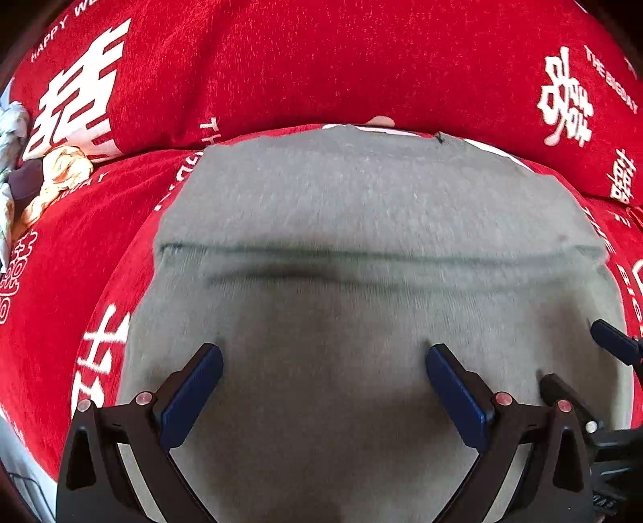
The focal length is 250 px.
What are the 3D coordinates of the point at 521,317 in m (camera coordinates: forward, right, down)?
(0.116, 0.122, 0.026)

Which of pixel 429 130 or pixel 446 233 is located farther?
pixel 429 130

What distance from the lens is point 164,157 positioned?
30.5 cm

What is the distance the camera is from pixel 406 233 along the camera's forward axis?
0.142 metres

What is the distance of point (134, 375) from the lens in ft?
0.330

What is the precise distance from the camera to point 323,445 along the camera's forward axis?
0.291 feet

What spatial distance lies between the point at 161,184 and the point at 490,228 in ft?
1.208

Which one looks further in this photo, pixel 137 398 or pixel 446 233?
pixel 446 233

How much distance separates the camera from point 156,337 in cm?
11.3

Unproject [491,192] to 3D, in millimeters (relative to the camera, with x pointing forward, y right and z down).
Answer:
(175, 149, -73)

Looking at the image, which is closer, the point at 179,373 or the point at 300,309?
the point at 179,373

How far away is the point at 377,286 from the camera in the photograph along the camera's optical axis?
0.426ft

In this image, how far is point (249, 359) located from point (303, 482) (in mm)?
64

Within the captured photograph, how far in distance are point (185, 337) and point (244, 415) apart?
0.169ft

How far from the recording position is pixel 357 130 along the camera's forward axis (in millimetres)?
269

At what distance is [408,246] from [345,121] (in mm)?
260

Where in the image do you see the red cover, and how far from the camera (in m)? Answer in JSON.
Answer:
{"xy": [281, 73], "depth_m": 0.234}

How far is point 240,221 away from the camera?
5.83 inches
